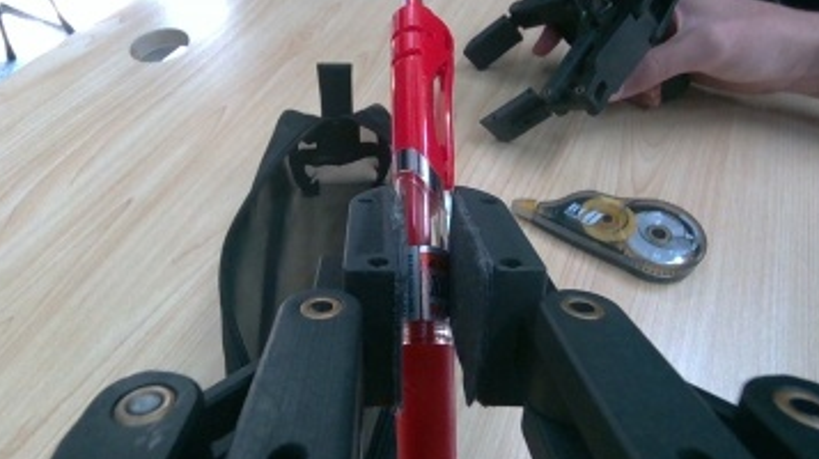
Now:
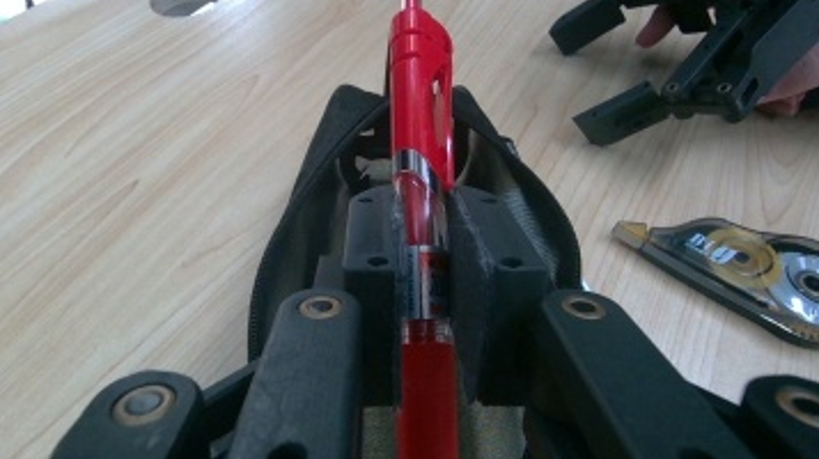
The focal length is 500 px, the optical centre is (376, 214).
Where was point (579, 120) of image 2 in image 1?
[484, 123]
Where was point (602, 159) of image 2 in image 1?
[507, 152]
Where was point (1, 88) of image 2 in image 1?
[10, 132]
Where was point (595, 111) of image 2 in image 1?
[494, 115]
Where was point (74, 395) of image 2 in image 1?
[94, 364]
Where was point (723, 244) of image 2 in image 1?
[593, 210]
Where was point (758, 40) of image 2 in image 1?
[600, 52]
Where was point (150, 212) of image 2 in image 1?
[143, 222]
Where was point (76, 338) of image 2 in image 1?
[92, 322]
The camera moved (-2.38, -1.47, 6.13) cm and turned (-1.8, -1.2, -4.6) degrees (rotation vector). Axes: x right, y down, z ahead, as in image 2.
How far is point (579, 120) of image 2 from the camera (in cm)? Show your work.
In image 1: (484, 123)
Lens distortion: small
With the camera's turn undone = (484, 123) rotated by (1.8, 1.2, 4.6) degrees = (503, 116)
Disparity in x = 503 - 579 = -76 px
Pixels from centre = 503 - 376 = 127 px
Depth = (focal length · move right - pixels from centre · move ahead) / disparity = (500 · (-2.38) - 127 · 6.13) / (-76) = (-1190 - 778.51) / (-76) = -1968.51 / (-76) = 25.9 cm
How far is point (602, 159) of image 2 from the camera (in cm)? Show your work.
In image 1: (507, 152)
Lens distortion: small
With the camera's turn undone = (507, 152) rotated by (1.8, 1.2, 4.6) degrees = (524, 147)
Disparity in x = 524 - 602 = -78 px
Pixels from centre = 524 - 376 = 148 px
Depth = (focal length · move right - pixels from centre · move ahead) / disparity = (500 · (-2.38) - 148 · 6.13) / (-78) = (-1190 - 907.24) / (-78) = -2097.24 / (-78) = 26.9 cm
